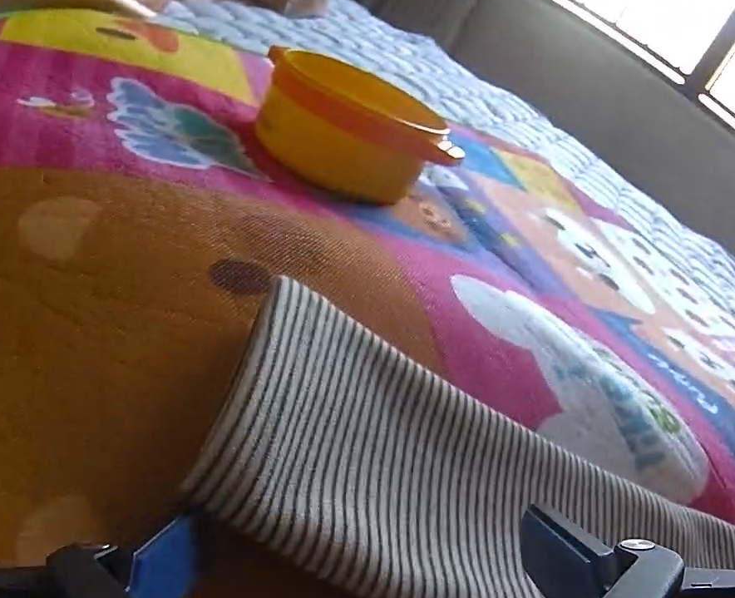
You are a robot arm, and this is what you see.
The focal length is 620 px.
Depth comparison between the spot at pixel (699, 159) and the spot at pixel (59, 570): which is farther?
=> the spot at pixel (699, 159)
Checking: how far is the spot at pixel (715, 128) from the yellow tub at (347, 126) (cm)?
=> about 177.4 cm
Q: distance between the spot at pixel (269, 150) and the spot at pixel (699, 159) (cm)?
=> about 177.3 cm
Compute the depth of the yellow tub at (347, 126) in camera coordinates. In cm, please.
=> about 34.5 cm
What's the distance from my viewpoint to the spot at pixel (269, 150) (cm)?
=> about 36.5 cm
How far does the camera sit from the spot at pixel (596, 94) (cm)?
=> about 179.7 cm
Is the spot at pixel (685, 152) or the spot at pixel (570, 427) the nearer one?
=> the spot at pixel (570, 427)
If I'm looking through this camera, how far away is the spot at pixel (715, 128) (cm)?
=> about 167.2 cm
